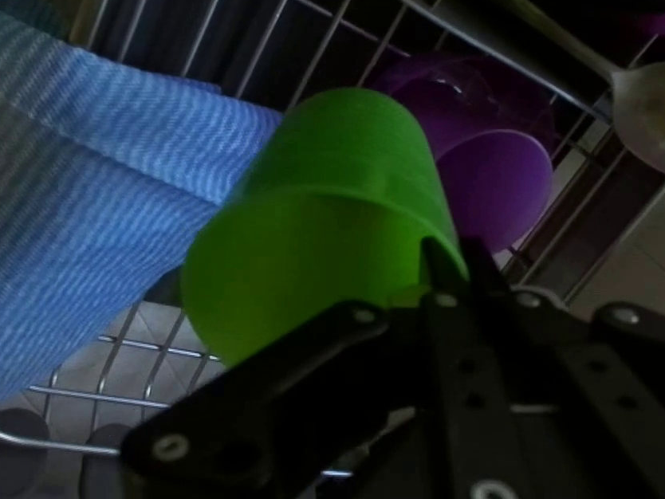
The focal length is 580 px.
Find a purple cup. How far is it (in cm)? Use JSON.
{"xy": [489, 194], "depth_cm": 30.5}
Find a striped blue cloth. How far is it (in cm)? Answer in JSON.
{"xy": [46, 163], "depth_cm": 23.2}
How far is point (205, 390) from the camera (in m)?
0.10
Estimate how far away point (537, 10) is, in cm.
26.1
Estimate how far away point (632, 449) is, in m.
0.08
